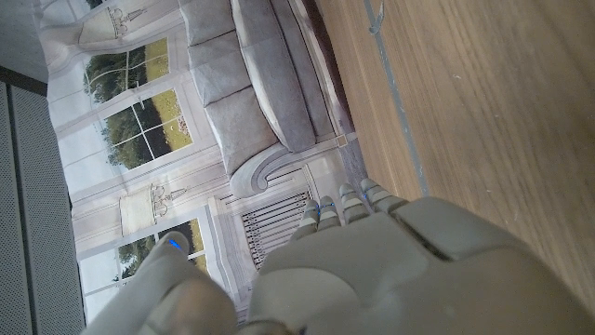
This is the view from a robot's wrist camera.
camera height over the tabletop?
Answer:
12.1 centimetres.
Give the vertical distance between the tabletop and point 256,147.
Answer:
26.4 centimetres.
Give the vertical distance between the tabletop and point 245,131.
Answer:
28.5 centimetres.
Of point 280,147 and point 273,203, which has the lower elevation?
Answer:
Point 280,147.
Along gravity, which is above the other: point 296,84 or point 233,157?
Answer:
Point 233,157.
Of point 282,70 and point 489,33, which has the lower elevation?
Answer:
Point 489,33.
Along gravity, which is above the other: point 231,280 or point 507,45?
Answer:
Point 231,280.
